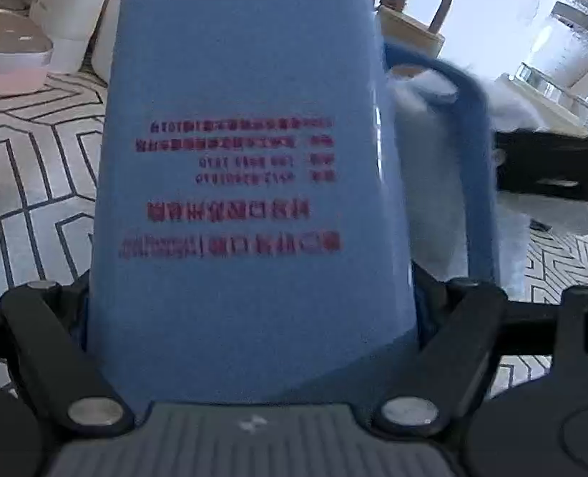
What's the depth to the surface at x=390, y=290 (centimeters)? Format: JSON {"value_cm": 10.1}
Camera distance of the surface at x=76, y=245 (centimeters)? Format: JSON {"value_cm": 21.8}
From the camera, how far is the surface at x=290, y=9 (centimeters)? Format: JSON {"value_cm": 10.6}
